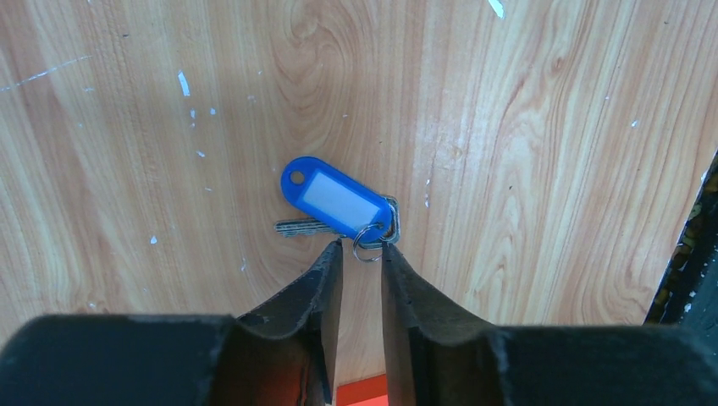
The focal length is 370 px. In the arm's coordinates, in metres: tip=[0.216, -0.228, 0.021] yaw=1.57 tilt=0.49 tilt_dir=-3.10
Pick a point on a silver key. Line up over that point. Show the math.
Silver key: at (305, 226)
Going straight down, the gripper lands at: (362, 245)
Offset right in the image ≈ -0.025 m
Offset up in the image ≈ 0.005 m
Image right, in the arm's axes = (cos(yaw), sin(yaw)) = (cos(1.57), sin(1.57)) = (0.001, 1.000)
Image up, in the arm's axes = (-sin(yaw), cos(yaw)) = (-1.000, 0.001)
Move = offset right × image right + offset up × image up = -0.025 × (0.001, 1.000) + 0.005 × (-1.000, 0.001) = (-0.005, -0.025) m
Target = tip + move = (0.216, -0.228) + (-0.005, -0.025) = (0.211, -0.253) m
Distance to move = √((-0.005)² + (-0.025)²) = 0.025 m
Lined up already (within 0.02 m)? 0.025 ≥ 0.02, so no
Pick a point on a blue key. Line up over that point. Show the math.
Blue key: at (320, 190)
Going straight down, the gripper lands at: (362, 245)
Offset right in the image ≈ -0.017 m
Offset up in the image ≈ 0.024 m
Image right, in the arm's axes = (cos(yaw), sin(yaw)) = (cos(1.57), sin(1.57)) = (0.001, 1.000)
Image up, in the arm's axes = (-sin(yaw), cos(yaw)) = (-1.000, 0.001)
Move = offset right × image right + offset up × image up = -0.017 × (0.001, 1.000) + 0.024 × (-1.000, 0.001) = (-0.024, -0.017) m
Target = tip + move = (0.216, -0.228) + (-0.024, -0.017) = (0.192, -0.245) m
Distance to move = √((-0.024)² + (-0.017)²) = 0.029 m
Lined up already (within 0.02 m)? 0.029 ≥ 0.02, so no
